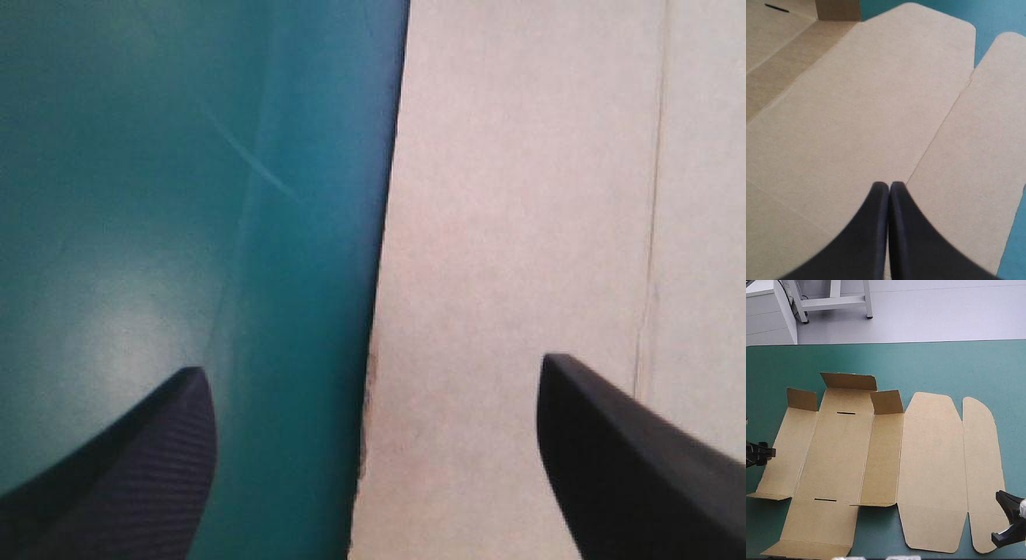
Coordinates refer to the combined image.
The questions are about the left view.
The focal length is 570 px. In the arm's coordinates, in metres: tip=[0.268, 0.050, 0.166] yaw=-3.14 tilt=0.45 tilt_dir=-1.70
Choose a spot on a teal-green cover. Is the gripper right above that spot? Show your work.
Teal-green cover: at (140, 176)
Going straight down, the gripper lands at: (357, 358)
Gap right in the image ~ -0.080 m
Gap up in the image ~ 0.069 m
Image right, in the arm's axes = (cos(yaw), sin(yaw)) = (cos(-3.14), sin(-3.14)) = (-1.000, -0.002)
Image up, in the arm's axes = (-sin(yaw), cos(yaw)) = (0.002, -1.000)
Move = gap right * image right + gap up * image up = -0.080 * (-1.000, -0.002) + 0.069 * (0.002, -1.000) = (0.080, -0.069) m
Target = tip + move = (0.268, 0.050) + (0.080, -0.069) = (0.348, -0.019) m
Distance to move = sqrt(0.080**2 + (-0.069)**2) = 0.106 m
Lined up (within 0.02 m)? 0.106 >= 0.02, so no
